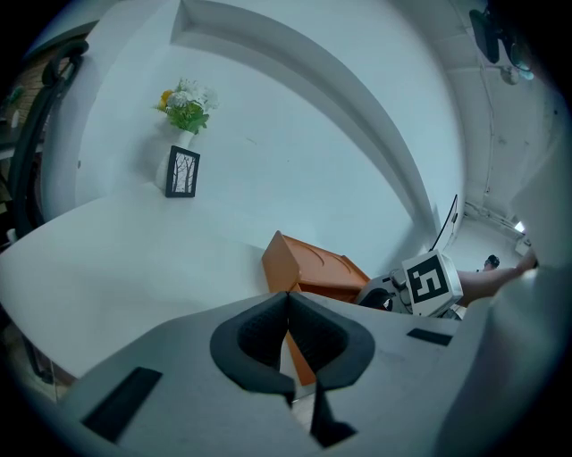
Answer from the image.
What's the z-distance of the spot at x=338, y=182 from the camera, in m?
0.787
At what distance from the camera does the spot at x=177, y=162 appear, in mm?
337
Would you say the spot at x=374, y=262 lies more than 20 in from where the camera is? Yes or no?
Yes.
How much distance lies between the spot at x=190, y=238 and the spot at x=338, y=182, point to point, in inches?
31.8
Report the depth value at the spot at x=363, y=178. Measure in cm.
84.7
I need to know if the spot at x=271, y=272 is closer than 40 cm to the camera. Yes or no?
Yes.
